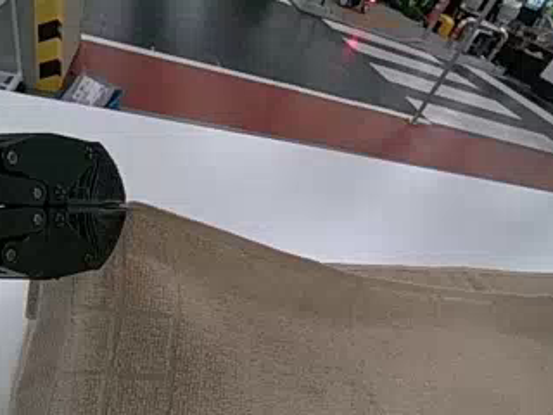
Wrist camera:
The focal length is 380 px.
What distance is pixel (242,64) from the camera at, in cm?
It's roughly 319.2 centimetres from the lens.
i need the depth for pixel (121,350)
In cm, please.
Pixel (121,350) sits about 22.5 centimetres away.
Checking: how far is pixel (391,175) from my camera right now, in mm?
Its depth is about 554 millimetres.
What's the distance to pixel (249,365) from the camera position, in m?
Close to 0.257 metres.
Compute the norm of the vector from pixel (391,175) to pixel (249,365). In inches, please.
Close to 15.1 inches.
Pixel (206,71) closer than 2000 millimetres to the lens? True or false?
false
